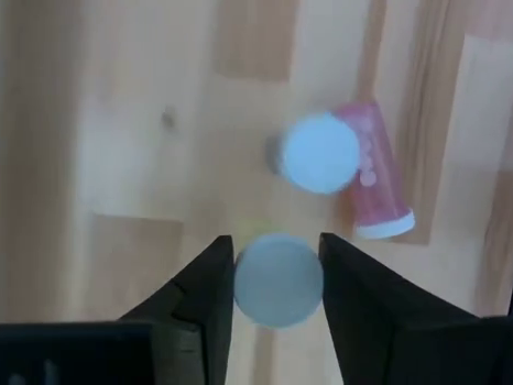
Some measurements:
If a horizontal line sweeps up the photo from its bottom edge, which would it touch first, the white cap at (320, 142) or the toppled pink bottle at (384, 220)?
the toppled pink bottle
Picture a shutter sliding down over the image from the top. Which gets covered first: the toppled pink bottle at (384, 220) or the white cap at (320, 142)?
the white cap
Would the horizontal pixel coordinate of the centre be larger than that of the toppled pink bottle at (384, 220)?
no
